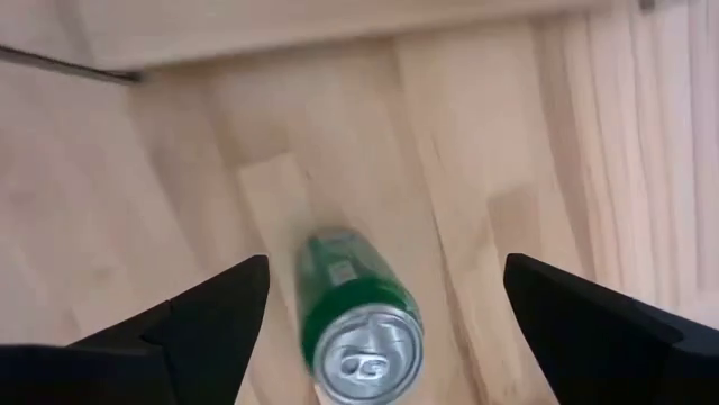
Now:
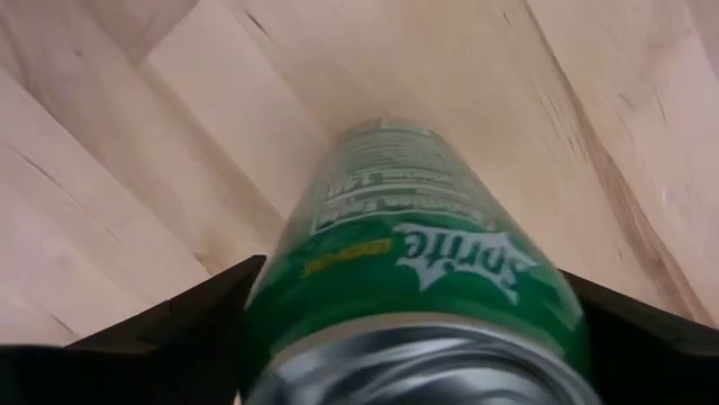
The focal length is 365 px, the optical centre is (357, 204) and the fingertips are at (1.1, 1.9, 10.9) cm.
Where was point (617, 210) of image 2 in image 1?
[453, 319]
